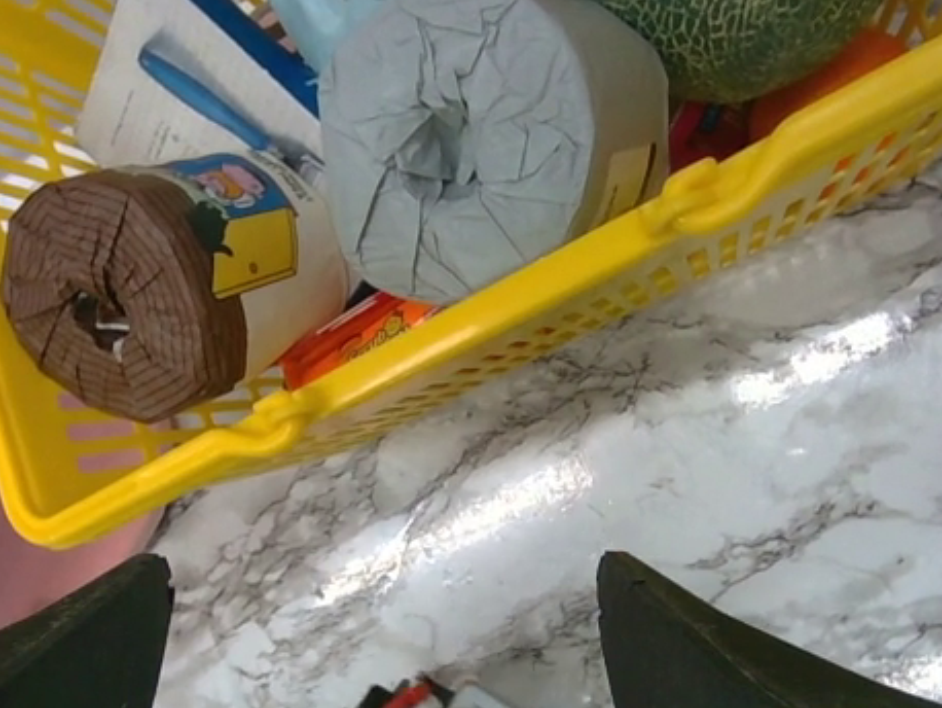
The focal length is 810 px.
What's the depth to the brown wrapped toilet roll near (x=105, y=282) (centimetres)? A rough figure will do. 33 cm
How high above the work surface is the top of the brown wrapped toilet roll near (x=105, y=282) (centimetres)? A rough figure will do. 25 cm
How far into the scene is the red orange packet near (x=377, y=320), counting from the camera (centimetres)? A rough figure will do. 38 cm
